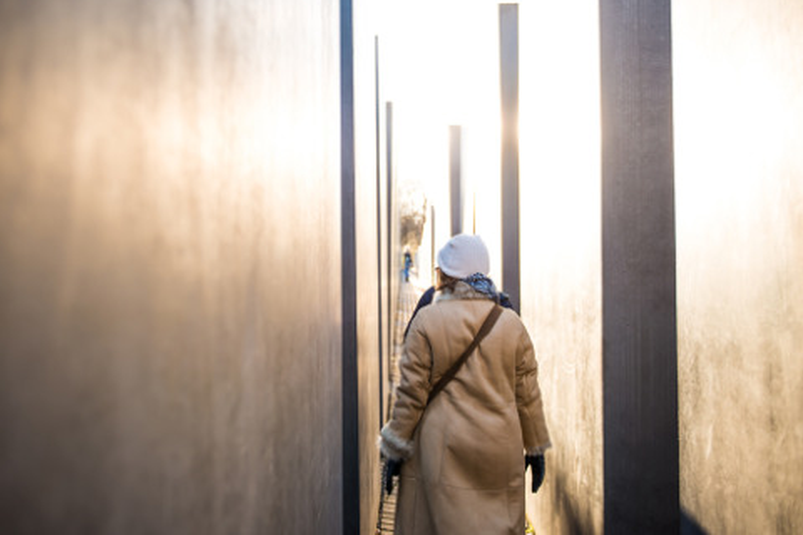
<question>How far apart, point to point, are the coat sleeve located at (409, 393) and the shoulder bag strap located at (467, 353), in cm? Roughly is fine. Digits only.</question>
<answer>28</answer>
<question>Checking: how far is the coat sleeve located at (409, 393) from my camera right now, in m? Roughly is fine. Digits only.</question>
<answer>2.81</answer>
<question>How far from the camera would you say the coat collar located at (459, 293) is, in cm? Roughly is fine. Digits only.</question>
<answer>288</answer>
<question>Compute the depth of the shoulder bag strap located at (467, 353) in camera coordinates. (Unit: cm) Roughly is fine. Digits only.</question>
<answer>278</answer>
